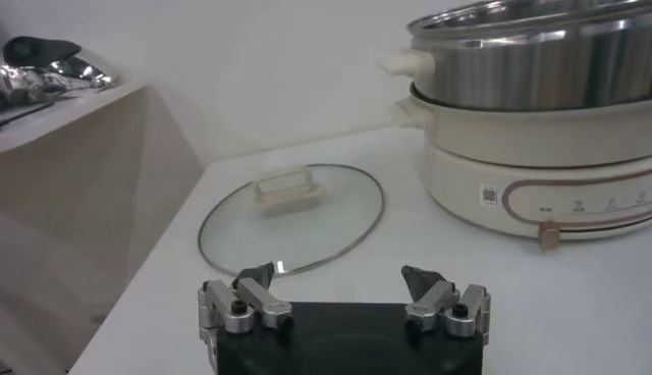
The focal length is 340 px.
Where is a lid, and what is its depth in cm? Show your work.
Position in the image: (297, 216)
Endpoints: (199, 243), (383, 197)
Size in pixels = √((383 − 199)² + (243 − 197)²) = 190 px
Actual size ≈ 27.2 cm
Depth = focal length × actual size ÷ size in pixels = 340 × 27.2 ÷ 190 = 48.7 cm
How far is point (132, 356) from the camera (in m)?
0.33
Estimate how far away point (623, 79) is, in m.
0.25
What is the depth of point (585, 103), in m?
0.26
